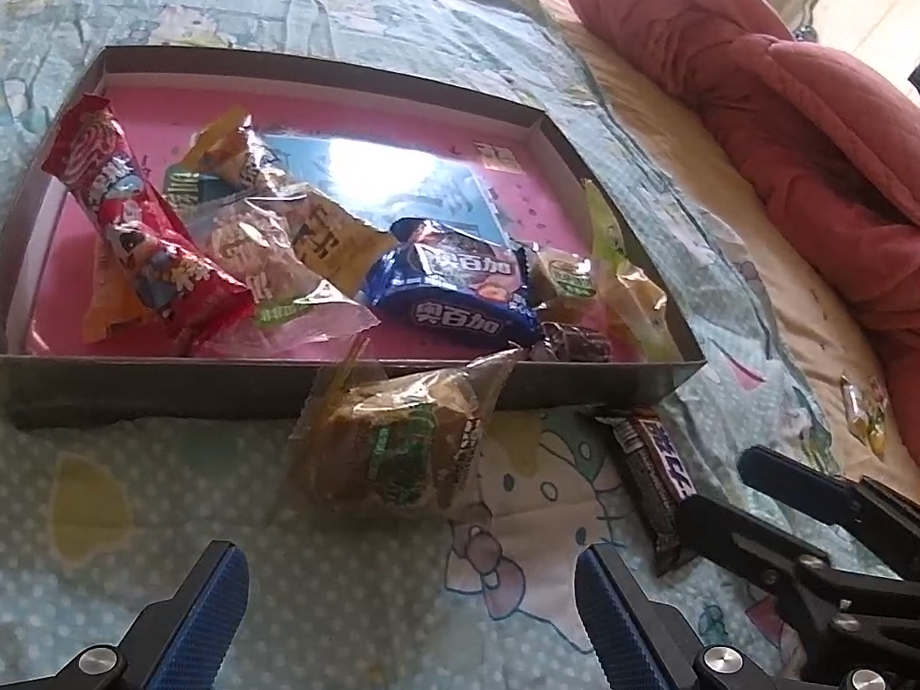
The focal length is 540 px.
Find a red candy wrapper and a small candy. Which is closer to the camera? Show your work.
Red candy wrapper: pixel (196, 299), depth ~ 14.7 cm
Small candy: pixel (444, 280), depth ~ 20.3 cm
Depths: 14.7 < 20.3
Closer: red candy wrapper
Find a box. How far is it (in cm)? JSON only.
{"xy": [45, 387], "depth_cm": 13.3}
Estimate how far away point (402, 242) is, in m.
0.223
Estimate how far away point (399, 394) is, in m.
0.153
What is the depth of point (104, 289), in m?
0.157
